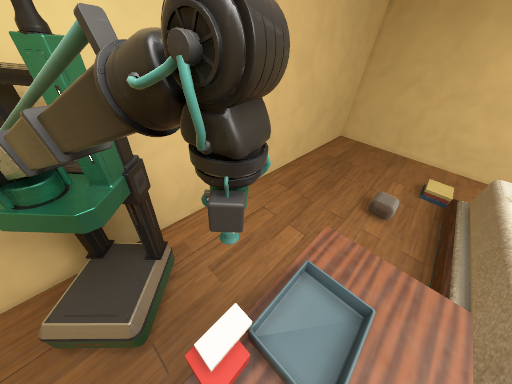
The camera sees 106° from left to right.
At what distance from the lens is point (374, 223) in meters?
2.034

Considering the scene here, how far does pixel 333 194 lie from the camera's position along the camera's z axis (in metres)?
2.388

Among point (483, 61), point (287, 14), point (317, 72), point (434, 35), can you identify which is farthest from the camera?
point (434, 35)

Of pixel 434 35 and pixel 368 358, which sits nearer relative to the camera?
pixel 368 358

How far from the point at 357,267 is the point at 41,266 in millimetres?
1753

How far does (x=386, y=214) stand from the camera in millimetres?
2002

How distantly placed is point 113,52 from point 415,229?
262.5cm

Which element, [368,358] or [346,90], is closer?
[368,358]

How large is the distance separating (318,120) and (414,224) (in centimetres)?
189.4

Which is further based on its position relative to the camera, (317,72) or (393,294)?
(317,72)

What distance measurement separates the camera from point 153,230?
112.2cm

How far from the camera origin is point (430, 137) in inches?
125.34

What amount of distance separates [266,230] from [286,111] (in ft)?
4.664

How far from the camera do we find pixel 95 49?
6.87 inches

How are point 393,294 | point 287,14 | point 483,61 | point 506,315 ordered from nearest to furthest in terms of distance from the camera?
1. point 393,294
2. point 506,315
3. point 287,14
4. point 483,61

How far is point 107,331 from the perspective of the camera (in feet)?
3.072

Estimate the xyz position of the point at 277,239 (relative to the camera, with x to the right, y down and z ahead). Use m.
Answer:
(0.196, 0.432, 1.754)

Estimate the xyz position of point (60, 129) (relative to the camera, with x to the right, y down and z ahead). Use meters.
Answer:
(-0.256, -0.082, 0.252)

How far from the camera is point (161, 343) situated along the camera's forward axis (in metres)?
1.091

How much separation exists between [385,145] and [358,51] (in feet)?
5.609

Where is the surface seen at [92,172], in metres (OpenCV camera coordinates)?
(-0.598, -0.071, 0.705)

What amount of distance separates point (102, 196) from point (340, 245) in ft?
3.019

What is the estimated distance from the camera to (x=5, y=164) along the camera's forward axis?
45.8 cm
